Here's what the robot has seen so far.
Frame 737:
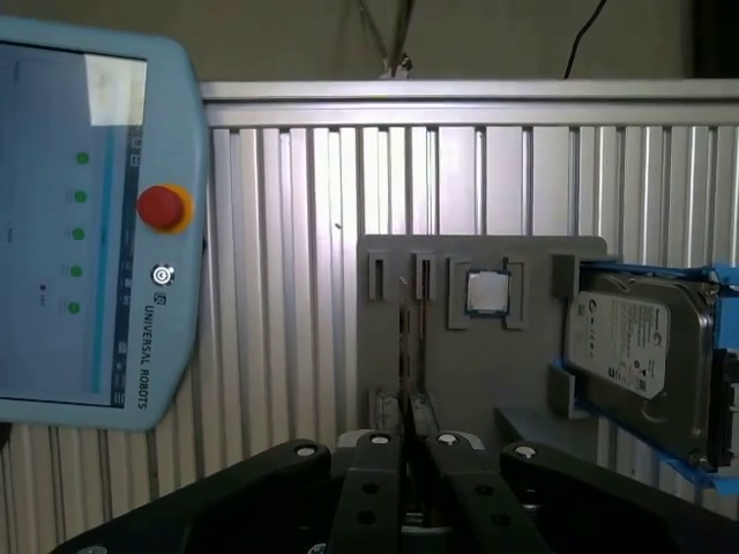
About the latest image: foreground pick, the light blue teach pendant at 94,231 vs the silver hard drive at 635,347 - the silver hard drive
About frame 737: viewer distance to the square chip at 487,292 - 0.36 meters
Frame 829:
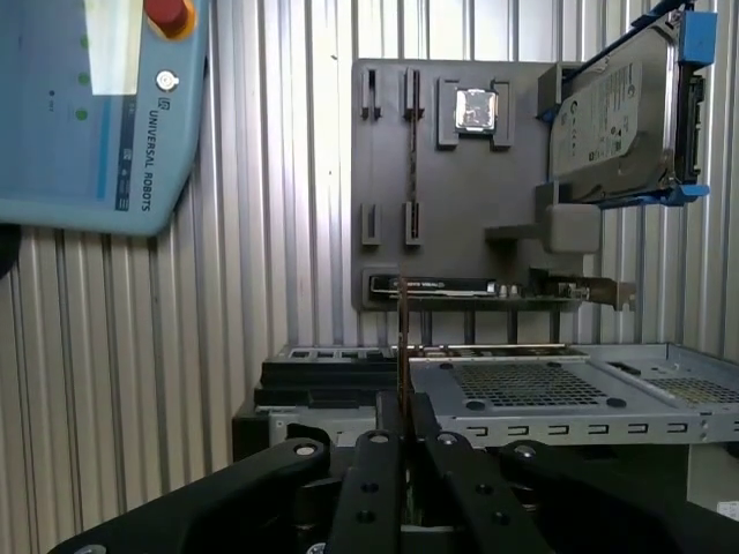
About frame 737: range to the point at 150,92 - 0.33 meters
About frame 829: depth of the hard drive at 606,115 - 0.31 meters
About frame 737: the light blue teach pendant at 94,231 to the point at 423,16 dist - 1.01 meters
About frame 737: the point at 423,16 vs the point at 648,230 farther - the point at 423,16
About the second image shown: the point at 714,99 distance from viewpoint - 0.41 meters
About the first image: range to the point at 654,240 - 0.38 meters
